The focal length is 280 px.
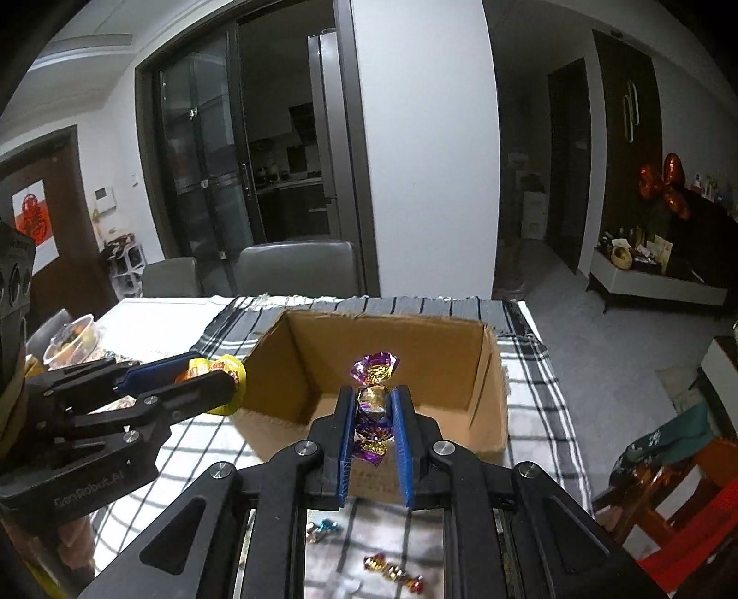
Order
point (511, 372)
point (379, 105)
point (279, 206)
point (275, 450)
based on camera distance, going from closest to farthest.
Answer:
point (275, 450)
point (511, 372)
point (379, 105)
point (279, 206)

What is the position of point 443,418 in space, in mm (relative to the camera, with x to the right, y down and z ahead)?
(92, 131, 346)

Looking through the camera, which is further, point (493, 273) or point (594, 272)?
point (594, 272)

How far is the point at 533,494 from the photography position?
5.6 centimetres

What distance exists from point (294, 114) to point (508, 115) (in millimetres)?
2639

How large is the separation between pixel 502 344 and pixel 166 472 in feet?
1.925

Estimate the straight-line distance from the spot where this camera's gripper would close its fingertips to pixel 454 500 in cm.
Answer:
7.4

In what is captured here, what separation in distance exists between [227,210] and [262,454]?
1697 millimetres

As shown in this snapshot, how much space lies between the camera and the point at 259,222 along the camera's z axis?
59.77 inches

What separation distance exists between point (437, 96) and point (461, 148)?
259mm

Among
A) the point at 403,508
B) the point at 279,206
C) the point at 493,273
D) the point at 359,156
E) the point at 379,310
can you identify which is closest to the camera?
the point at 403,508

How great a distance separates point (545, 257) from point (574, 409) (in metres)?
1.956

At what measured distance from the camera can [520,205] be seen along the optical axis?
2.854 metres

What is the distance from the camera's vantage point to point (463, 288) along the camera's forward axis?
1.423m

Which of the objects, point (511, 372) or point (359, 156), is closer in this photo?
point (511, 372)

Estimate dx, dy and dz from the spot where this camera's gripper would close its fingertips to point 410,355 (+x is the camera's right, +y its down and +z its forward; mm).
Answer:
(41, 5, 185)

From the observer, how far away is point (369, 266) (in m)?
1.457

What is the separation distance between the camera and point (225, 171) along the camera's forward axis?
4.459 ft

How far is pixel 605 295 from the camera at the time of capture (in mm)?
1727

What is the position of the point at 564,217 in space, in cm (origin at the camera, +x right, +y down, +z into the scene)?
(198.8, -104.0, 234.2)

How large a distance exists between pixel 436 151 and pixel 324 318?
3.582 ft

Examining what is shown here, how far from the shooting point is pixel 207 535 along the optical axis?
41 millimetres

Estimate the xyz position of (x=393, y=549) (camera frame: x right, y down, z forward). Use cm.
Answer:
(2.0, 23.5, 21.8)

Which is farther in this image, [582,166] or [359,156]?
[582,166]

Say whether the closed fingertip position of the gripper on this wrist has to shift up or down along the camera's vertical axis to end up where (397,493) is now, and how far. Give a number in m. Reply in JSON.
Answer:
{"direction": "down", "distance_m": 0.129}

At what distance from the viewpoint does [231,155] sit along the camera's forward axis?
1.303m

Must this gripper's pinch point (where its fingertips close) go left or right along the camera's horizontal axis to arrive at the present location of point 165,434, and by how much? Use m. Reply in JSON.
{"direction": "left", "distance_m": 0.084}
